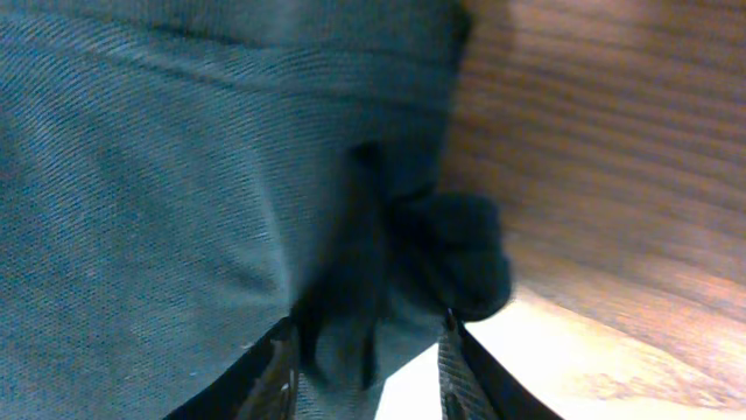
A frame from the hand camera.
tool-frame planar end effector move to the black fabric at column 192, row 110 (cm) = left by 5, then up by 5
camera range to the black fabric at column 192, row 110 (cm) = 10
